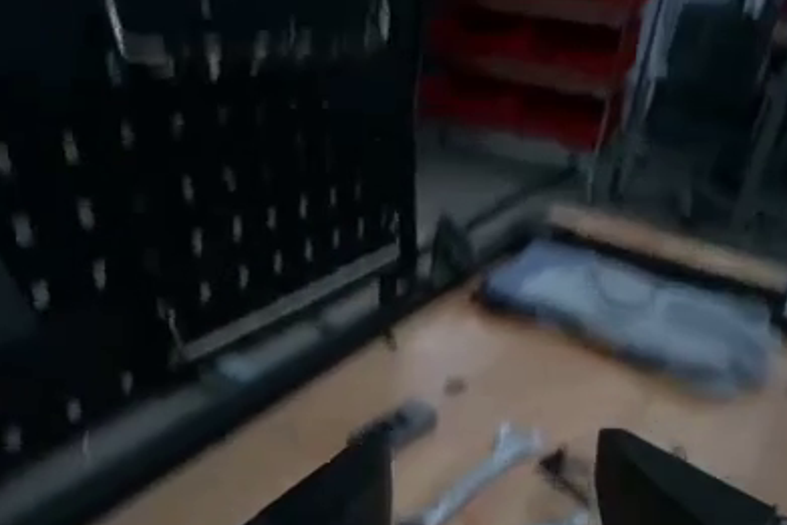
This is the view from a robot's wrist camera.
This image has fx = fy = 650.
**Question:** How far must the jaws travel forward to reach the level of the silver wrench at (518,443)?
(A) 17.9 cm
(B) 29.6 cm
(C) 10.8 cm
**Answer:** B

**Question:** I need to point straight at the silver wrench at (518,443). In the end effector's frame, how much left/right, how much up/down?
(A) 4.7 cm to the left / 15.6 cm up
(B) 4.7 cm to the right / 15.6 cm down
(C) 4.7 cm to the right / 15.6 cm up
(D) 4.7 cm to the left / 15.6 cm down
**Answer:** B

